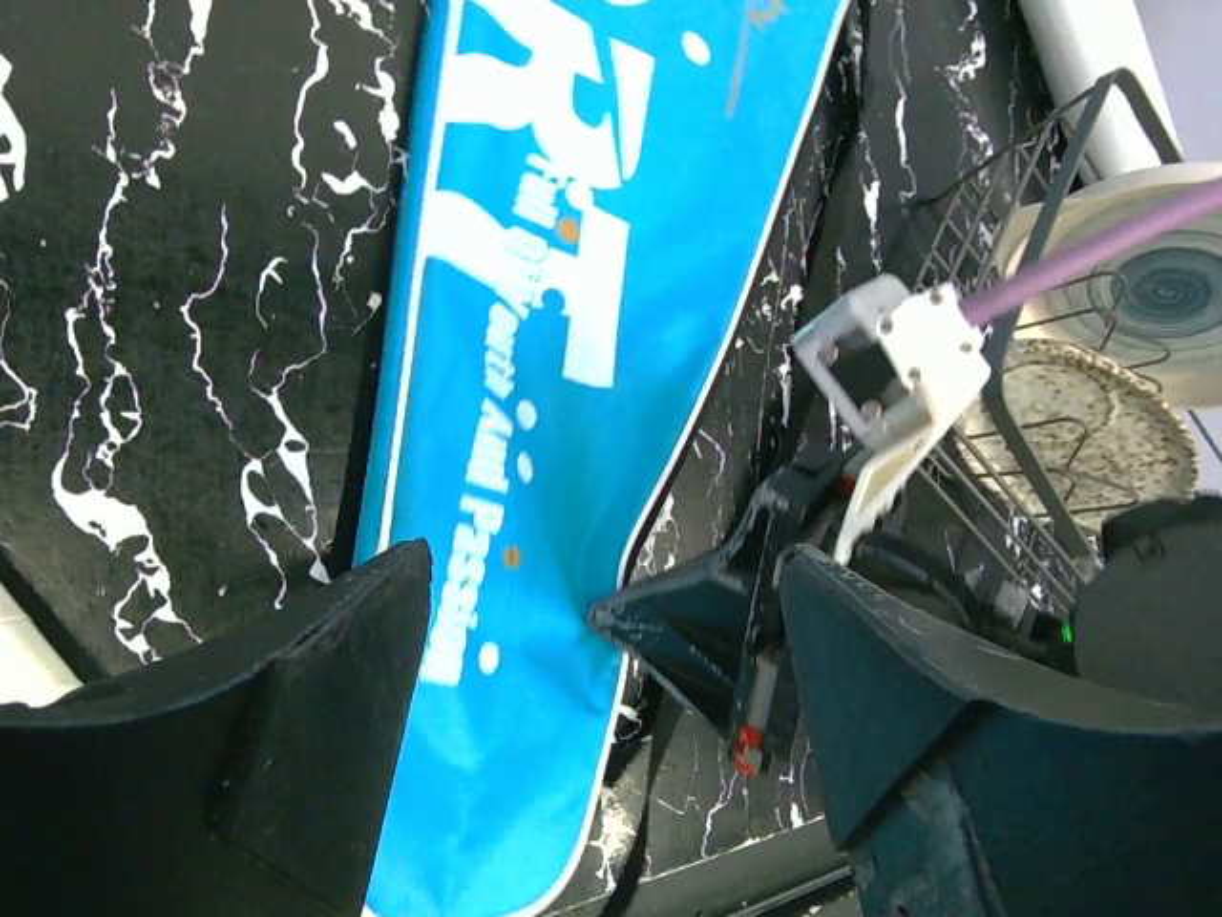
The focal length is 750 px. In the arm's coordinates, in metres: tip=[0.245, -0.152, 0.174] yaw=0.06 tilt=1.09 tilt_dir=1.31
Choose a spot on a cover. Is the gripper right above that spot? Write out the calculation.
Cover: at (575, 287)
Going straight down, the gripper lands at: (383, 561)
Offset right in the image ~ 0.073 m
Offset up in the image ~ 0.122 m
Image right, in the arm's axes = (cos(yaw), sin(yaw)) = (cos(0.06), sin(0.06)) = (0.998, 0.060)
Image up, in the arm's axes = (-sin(yaw), cos(yaw)) = (-0.060, 0.998)
Move = offset right * image right + offset up * image up = 0.073 * (0.998, 0.060) + 0.122 * (-0.060, 0.998) = (0.066, 0.126) m
New position = tip + move = (0.245, -0.152) + (0.066, 0.126) = (0.311, -0.026) m
Length of the move = sqrt(0.066**2 + 0.126**2) = 0.142 m
Lined up (within 0.02 m)? 0.142 >= 0.02, so no
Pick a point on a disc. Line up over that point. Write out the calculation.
Disc: at (1079, 409)
Going straight down, the gripper lands at: (383, 561)
Offset right in the image ~ 0.353 m
Offset up in the image ~ 0.089 m
Image right, in the arm's axes = (cos(yaw), sin(yaw)) = (cos(0.06), sin(0.06)) = (0.998, 0.060)
Image up, in the arm's axes = (-sin(yaw), cos(yaw)) = (-0.060, 0.998)
Move = offset right * image right + offset up * image up = 0.353 * (0.998, 0.060) + 0.089 * (-0.060, 0.998) = (0.347, 0.110) m
New position = tip + move = (0.245, -0.152) + (0.347, 0.110) = (0.592, -0.042) m
Length of the move = sqrt(0.347**2 + 0.110**2) = 0.364 m
Lined up before the move (within 0.02 m)? 0.364 >= 0.02, so no
